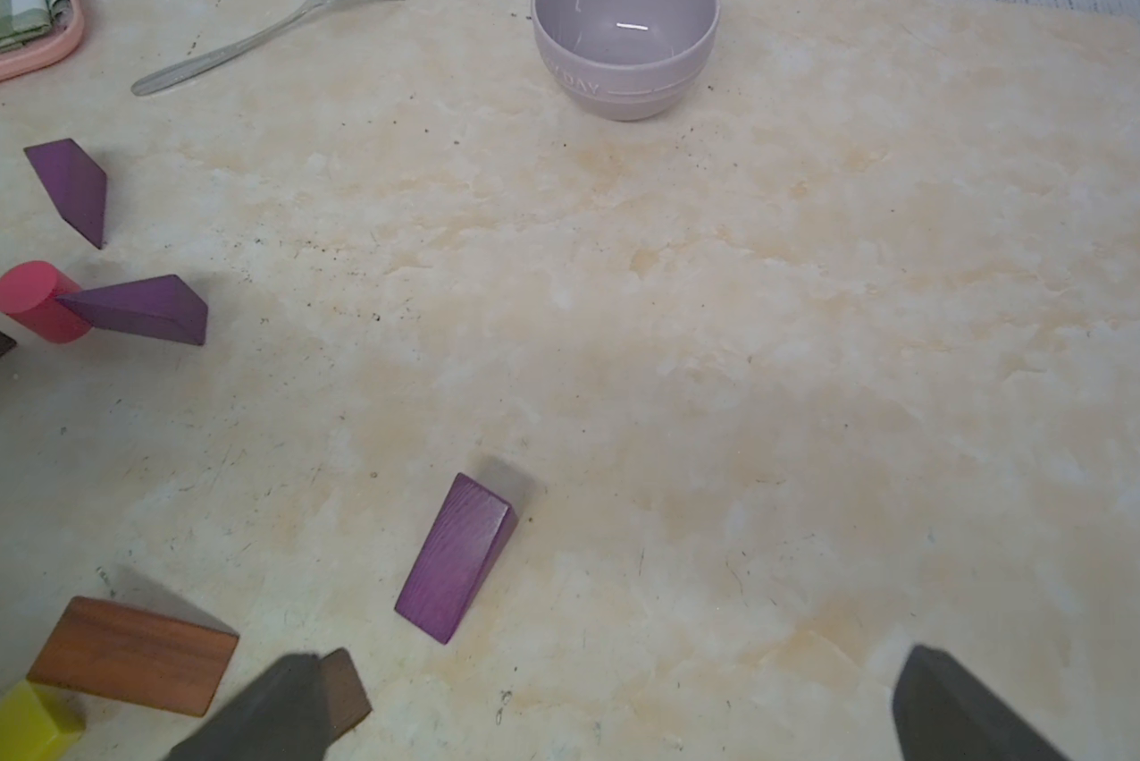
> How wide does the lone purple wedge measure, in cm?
About 3.1 centimetres
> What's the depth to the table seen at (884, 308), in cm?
About 34.1 centimetres
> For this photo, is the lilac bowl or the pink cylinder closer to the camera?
The pink cylinder
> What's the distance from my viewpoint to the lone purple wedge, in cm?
About 26.4 centimetres
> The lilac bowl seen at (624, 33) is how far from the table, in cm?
About 23.6 centimetres
